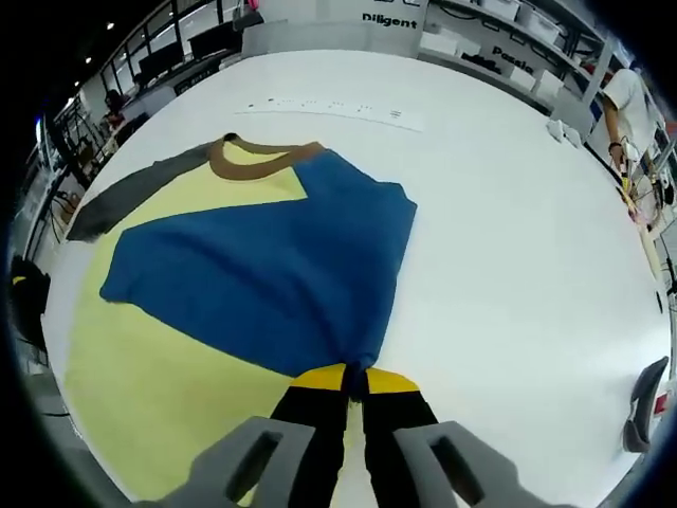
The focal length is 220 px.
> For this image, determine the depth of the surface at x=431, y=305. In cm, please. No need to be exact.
14cm.
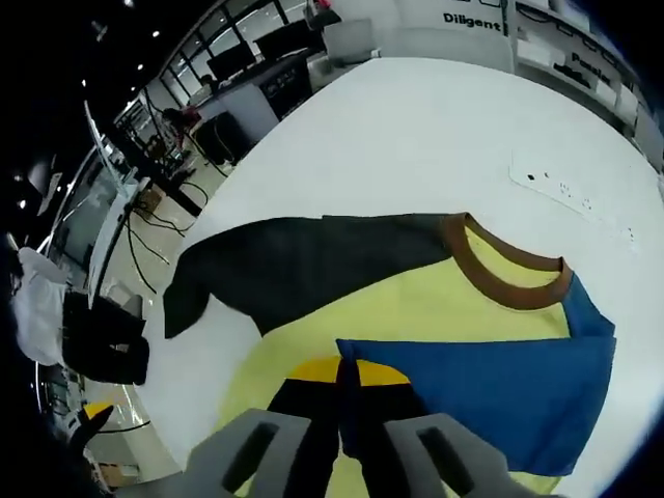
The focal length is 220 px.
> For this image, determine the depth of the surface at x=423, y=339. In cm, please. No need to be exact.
15cm.
